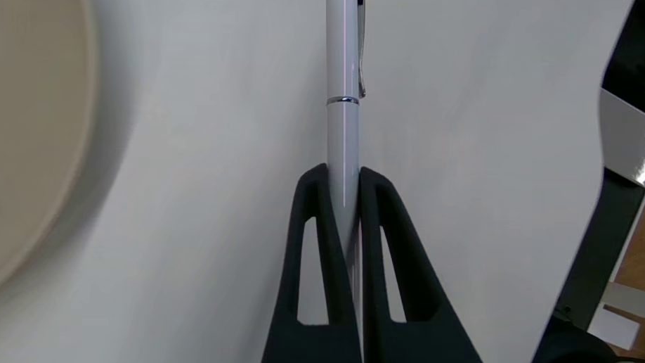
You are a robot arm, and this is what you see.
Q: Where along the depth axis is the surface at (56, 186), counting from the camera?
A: 16.6 cm
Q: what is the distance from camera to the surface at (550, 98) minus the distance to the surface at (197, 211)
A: 3.2 cm
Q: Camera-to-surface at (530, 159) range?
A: 22.3 cm
